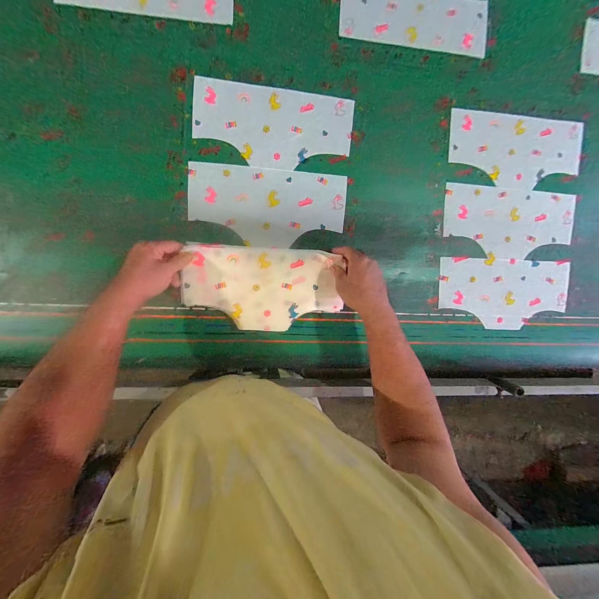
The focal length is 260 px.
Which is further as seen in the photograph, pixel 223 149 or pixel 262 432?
pixel 223 149

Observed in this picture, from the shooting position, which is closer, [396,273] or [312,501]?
[312,501]

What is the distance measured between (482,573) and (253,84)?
28.63 inches

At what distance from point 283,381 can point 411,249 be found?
16.24 inches

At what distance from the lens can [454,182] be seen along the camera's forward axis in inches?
21.93

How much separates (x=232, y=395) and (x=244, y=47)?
0.638 metres

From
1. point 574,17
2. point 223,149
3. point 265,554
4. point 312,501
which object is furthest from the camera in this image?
point 574,17

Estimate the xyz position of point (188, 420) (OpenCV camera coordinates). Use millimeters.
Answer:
(-144, 156, 337)

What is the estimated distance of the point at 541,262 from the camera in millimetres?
583

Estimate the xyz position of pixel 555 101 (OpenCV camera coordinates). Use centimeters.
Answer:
(56.4, -43.7, 57.3)

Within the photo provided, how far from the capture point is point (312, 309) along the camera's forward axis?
522 mm

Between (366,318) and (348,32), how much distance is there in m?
0.572

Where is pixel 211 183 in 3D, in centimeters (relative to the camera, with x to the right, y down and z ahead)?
(-17.1, -22.4, 50.5)

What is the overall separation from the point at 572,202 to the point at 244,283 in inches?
29.64

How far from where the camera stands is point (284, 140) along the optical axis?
0.514 meters

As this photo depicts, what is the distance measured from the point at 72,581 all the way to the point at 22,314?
1.681 ft

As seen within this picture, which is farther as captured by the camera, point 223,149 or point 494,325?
point 494,325

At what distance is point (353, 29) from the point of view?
52.1 centimetres

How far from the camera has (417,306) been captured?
1.849 ft

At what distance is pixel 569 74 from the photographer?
0.579 meters

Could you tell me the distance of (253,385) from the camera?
402mm

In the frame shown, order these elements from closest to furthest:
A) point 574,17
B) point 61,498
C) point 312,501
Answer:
point 312,501
point 61,498
point 574,17

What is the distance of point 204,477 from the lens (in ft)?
0.832
